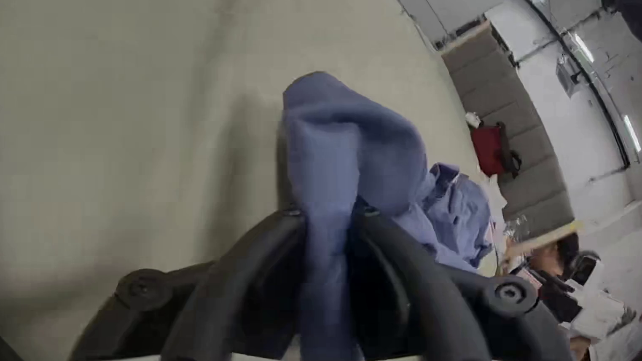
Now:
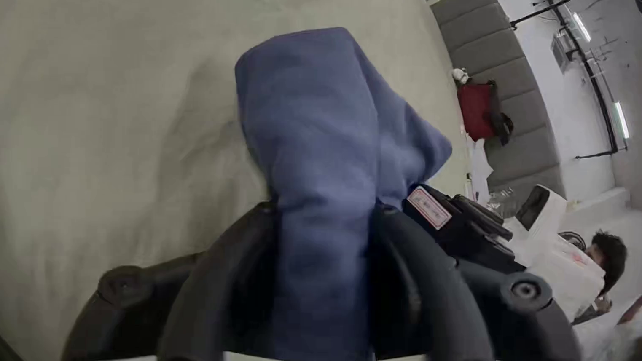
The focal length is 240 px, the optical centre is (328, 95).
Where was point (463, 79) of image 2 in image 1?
[476, 123]
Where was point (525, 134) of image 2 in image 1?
[533, 166]
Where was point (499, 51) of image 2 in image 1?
[505, 93]
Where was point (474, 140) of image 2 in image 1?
[489, 176]
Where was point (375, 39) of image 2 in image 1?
[420, 116]
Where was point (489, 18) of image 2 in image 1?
[494, 65]
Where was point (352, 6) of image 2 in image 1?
[406, 96]
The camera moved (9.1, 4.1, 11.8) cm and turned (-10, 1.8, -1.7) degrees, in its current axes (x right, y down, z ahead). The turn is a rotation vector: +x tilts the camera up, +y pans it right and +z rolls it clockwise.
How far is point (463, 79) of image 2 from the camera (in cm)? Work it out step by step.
Match in image 1: (476, 123)
Lens distortion: too large to triangulate
Depth by eye: about 88.2 cm
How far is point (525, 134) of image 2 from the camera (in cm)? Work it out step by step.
Match in image 1: (533, 166)
Lens distortion: too large to triangulate
Depth by eye: about 73.3 cm
